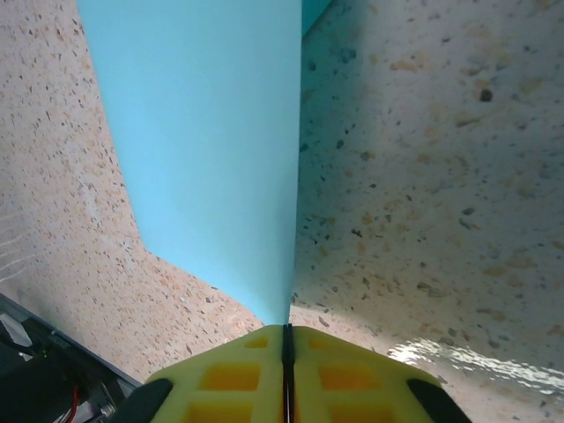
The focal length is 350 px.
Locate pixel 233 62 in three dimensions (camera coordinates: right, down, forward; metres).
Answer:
(-0.013, -0.038, 0.086)

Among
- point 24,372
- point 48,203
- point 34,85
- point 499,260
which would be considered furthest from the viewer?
point 24,372

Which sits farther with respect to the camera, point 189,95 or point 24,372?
point 24,372

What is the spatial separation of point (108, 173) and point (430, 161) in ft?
0.433

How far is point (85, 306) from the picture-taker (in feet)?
0.821

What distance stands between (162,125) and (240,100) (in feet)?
0.124

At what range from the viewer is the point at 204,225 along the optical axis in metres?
0.122

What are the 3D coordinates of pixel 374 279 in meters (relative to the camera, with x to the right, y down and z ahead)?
(0.024, 0.017, 0.089)

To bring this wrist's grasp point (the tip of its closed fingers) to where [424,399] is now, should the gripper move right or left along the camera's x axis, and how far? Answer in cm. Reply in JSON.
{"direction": "right", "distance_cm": 2.2}

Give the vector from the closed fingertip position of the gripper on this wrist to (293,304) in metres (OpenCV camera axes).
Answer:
(0.002, -0.006, 0.019)

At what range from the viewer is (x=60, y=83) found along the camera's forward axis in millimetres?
142

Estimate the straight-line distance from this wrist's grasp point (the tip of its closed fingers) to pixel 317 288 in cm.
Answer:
1.8

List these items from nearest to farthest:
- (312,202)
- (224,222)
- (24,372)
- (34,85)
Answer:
(312,202)
(224,222)
(34,85)
(24,372)

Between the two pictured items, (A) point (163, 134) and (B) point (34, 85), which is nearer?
(A) point (163, 134)

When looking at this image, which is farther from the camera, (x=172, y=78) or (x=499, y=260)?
(x=172, y=78)

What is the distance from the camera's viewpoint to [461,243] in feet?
0.237

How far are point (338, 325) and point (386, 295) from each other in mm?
22

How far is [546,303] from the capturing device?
0.067 meters

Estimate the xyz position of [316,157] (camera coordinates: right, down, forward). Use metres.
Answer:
(0.008, -0.014, 0.084)

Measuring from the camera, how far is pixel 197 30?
0.291 feet

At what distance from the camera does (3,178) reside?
9.56 inches

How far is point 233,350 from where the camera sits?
7.5cm

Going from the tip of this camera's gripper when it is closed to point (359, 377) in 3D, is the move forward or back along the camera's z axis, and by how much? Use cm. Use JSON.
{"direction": "back", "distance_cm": 2.3}

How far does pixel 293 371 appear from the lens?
0.066m

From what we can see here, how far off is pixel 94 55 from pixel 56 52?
2.9cm

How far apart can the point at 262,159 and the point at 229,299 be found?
0.211ft

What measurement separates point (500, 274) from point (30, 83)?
198 millimetres
